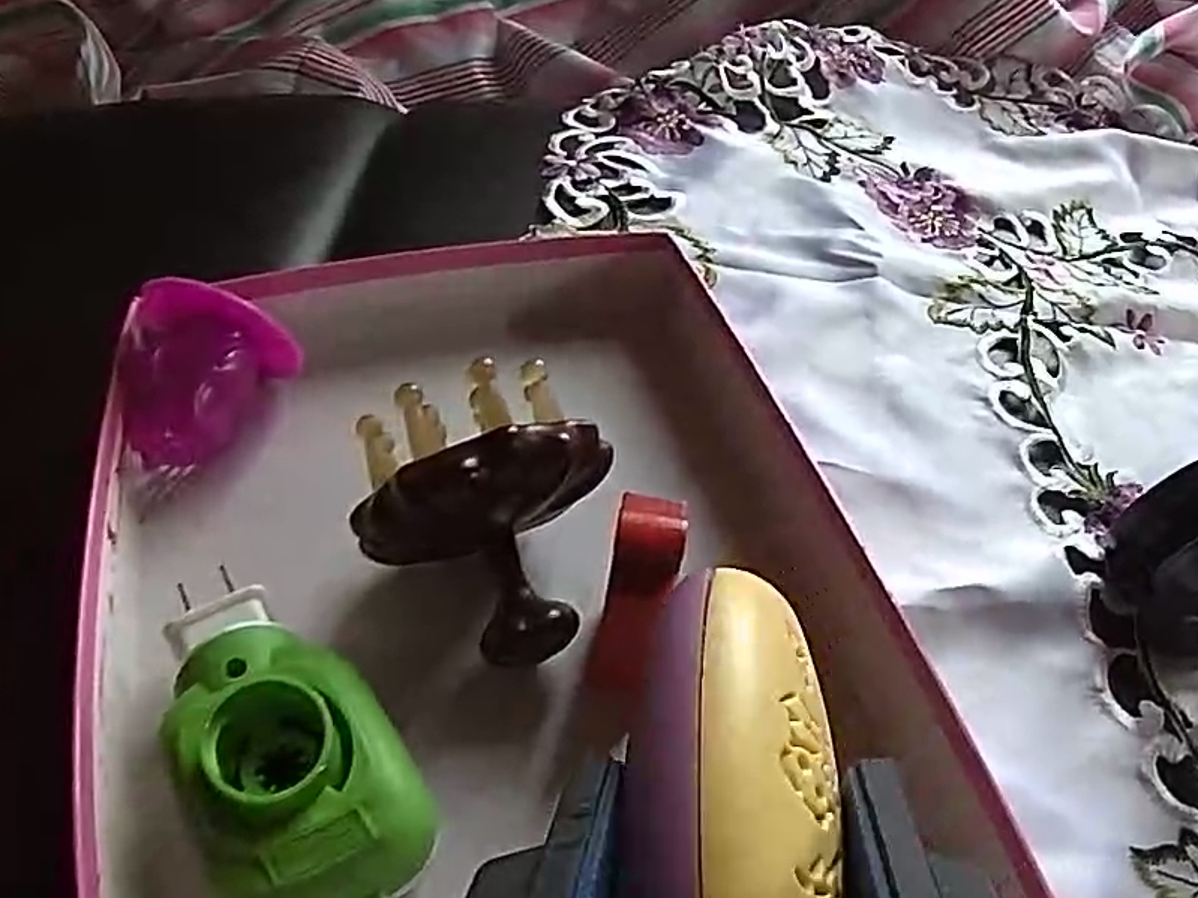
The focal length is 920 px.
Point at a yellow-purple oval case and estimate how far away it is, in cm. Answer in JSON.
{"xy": [745, 843], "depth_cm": 9.6}
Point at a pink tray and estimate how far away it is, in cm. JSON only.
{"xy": [805, 468], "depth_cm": 24.7}
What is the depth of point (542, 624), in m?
0.211
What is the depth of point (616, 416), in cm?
28.6
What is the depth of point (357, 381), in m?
0.276
